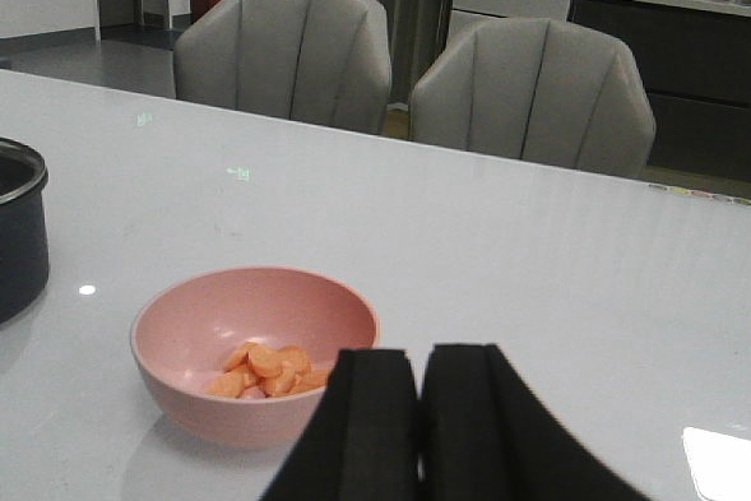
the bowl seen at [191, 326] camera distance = 38.4 centimetres.
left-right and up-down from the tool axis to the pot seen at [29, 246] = Left 25.4 centimetres, down 9.2 centimetres.
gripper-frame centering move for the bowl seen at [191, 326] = Left 13.4 centimetres, down 12.3 centimetres.
